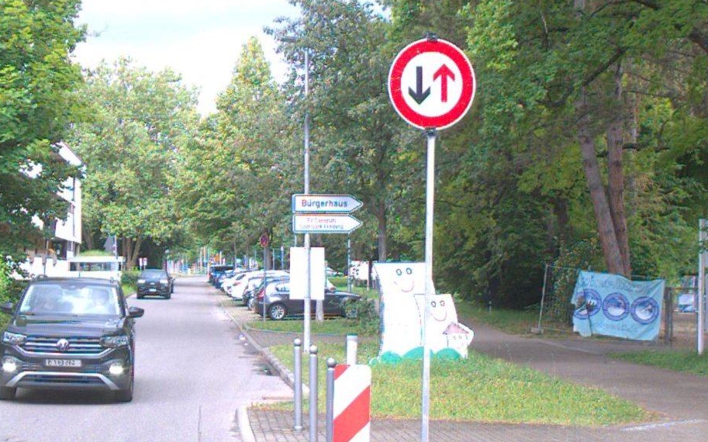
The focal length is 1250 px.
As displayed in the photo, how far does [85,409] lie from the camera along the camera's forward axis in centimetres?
1499

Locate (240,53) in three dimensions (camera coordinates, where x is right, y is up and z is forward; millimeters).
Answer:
(-5969, 8378, 65726)

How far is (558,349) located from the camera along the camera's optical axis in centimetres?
3095

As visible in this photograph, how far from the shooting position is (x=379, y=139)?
26.0m

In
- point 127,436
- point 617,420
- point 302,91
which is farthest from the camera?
point 302,91

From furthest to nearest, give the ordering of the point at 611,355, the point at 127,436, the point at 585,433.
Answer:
the point at 611,355 > the point at 585,433 > the point at 127,436

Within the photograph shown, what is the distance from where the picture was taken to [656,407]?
17675mm

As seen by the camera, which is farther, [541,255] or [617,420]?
[541,255]

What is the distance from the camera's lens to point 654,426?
15184mm

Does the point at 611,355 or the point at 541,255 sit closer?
the point at 611,355

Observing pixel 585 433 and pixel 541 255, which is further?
pixel 541 255

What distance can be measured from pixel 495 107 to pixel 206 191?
41.3 meters

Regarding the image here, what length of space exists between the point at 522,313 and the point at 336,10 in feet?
74.7

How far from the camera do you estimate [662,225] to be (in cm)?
5371

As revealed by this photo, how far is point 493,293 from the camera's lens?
5542 cm

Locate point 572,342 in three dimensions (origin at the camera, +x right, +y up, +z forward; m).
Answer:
(5.81, -3.10, 34.16)

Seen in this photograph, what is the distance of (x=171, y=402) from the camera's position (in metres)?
16.2

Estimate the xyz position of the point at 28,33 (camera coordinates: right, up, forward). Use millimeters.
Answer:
(-7623, 4204, 28975)

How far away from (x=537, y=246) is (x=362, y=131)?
873 inches

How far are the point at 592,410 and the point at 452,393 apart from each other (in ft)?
6.20

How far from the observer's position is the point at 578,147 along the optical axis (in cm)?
4017

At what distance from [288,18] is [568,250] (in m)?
19.7

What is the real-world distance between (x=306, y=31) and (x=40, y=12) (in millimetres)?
10406
